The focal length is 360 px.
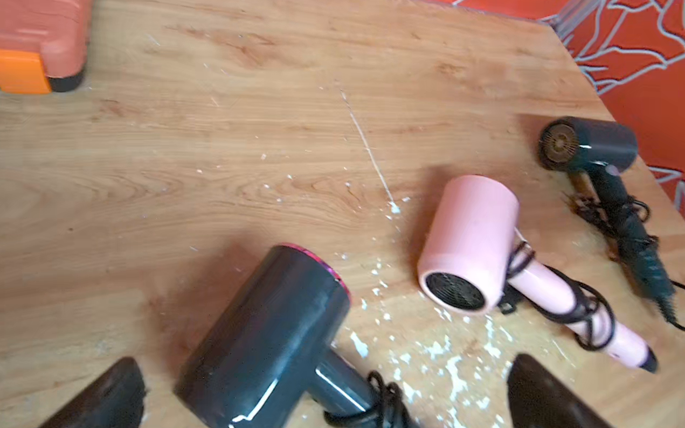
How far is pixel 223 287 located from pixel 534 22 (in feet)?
2.715

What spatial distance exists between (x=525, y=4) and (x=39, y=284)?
89.7 centimetres

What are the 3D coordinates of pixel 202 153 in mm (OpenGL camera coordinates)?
(-136, 56, -338)

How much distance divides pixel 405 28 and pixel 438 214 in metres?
0.330

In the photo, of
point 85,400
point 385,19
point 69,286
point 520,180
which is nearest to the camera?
point 85,400

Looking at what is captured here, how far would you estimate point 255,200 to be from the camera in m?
0.342

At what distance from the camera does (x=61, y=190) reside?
0.278 meters

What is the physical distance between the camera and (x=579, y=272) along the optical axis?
0.476 meters

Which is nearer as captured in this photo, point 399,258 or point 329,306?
point 329,306

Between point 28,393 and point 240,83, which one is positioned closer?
point 28,393

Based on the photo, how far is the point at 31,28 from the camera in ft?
0.847

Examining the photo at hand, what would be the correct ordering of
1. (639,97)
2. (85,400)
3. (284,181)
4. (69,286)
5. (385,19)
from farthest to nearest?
(639,97) > (385,19) > (284,181) > (69,286) > (85,400)

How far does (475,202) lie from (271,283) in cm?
21.1

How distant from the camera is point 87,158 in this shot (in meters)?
0.294

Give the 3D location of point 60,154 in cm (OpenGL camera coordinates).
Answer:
(-23.7, 4.7, -28.7)

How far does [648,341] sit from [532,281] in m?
0.219

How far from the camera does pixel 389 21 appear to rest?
21.49 inches

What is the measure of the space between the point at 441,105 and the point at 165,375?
0.441 metres

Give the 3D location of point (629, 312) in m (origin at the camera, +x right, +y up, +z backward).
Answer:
(0.348, -0.109, -0.480)

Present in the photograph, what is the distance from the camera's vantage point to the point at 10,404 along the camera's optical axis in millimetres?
225

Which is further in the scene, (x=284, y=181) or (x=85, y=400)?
(x=284, y=181)

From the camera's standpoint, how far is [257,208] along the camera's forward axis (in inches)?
13.38

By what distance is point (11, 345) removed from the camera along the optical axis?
235mm
